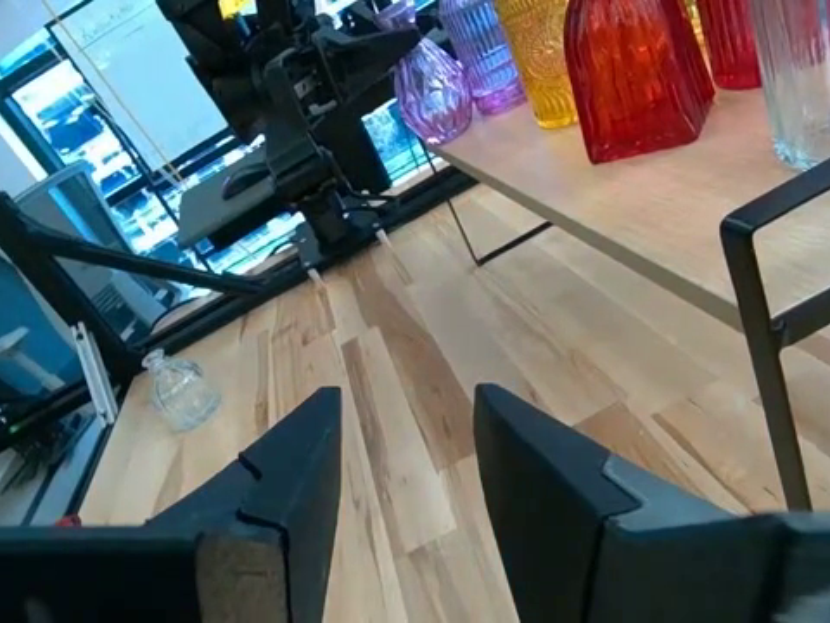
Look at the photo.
Input: Is it false that the yellow vase at (543, 45) sits left of the photo's centre?
Output: yes
Input: Should a centred tool travel towards or away from the left side of the frame to grab the red vase at (644, 89)?
Output: away from
Input: Of the right or left border of the picture, which does the red vase at (644, 89) sit nearer to?
Output: right
